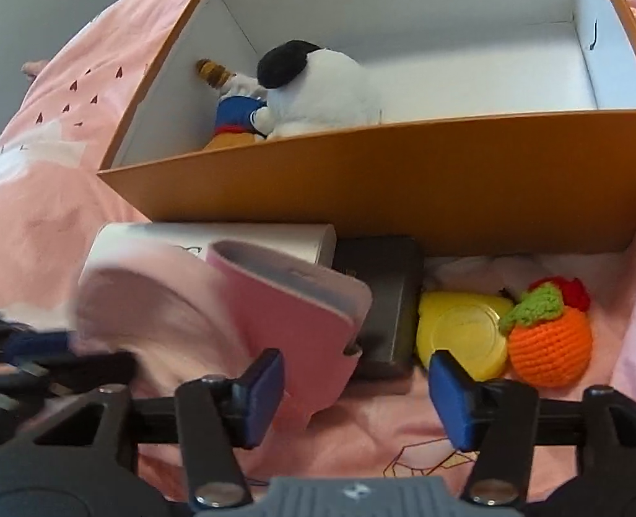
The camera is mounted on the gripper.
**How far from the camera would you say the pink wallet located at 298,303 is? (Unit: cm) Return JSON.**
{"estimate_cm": 18.7}

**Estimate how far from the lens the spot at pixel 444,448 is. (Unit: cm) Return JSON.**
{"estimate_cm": 20.7}

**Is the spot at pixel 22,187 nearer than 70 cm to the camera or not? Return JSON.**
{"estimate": true}

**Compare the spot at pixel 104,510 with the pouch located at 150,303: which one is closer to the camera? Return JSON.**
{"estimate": "spot at pixel 104,510"}

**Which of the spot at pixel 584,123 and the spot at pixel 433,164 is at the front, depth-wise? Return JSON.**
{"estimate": "spot at pixel 584,123"}

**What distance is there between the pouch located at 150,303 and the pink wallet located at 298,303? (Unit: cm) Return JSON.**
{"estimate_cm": 5.9}

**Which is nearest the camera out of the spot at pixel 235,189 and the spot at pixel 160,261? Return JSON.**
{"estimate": "spot at pixel 160,261"}

